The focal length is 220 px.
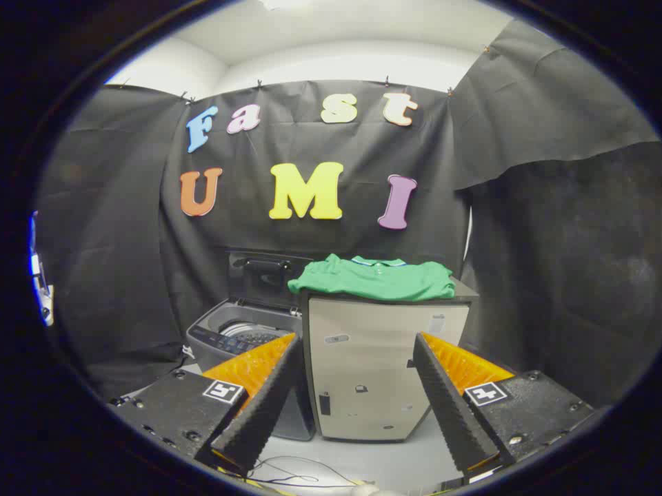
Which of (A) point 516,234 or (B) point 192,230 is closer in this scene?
(A) point 516,234

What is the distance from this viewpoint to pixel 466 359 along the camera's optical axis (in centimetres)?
9.4

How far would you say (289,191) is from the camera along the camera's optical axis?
1.048 m

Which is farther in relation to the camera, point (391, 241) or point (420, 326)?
point (391, 241)

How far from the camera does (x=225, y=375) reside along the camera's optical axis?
84 mm

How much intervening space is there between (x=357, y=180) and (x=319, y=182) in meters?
0.181

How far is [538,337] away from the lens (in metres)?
0.415

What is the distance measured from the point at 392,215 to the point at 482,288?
565mm

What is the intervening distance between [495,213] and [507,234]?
123mm

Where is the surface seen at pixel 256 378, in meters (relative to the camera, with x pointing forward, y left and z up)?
(0.087, 0.040, -0.073)

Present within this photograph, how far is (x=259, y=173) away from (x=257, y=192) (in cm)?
11.8

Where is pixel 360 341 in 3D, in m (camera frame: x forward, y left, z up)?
(0.415, -0.054, -0.219)

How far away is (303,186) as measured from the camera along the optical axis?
40.84 inches

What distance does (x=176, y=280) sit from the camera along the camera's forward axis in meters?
1.135

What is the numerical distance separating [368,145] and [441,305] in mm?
915

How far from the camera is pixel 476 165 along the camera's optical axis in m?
0.680

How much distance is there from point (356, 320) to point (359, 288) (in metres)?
0.075

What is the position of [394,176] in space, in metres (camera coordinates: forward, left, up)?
(0.977, -0.294, 0.393)

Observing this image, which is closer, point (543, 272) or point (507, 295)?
point (543, 272)

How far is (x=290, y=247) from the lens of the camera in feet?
3.544

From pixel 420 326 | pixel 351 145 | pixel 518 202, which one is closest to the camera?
pixel 420 326

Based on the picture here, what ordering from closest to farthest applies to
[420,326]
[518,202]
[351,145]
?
1. [420,326]
2. [518,202]
3. [351,145]

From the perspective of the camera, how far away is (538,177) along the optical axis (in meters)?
0.417
